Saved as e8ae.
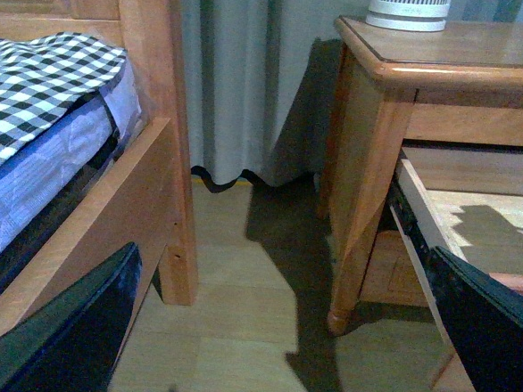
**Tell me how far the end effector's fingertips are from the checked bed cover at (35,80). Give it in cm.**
30.9 cm

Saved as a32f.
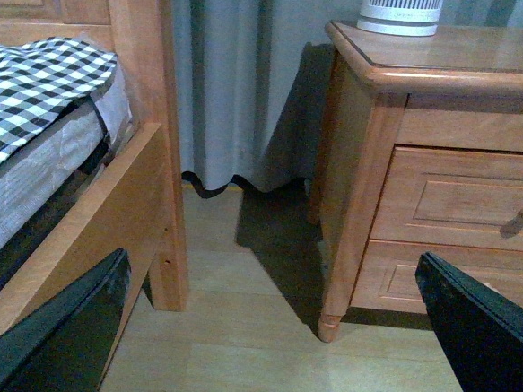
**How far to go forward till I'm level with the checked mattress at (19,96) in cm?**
21.8 cm

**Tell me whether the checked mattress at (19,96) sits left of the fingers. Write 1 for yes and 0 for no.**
1

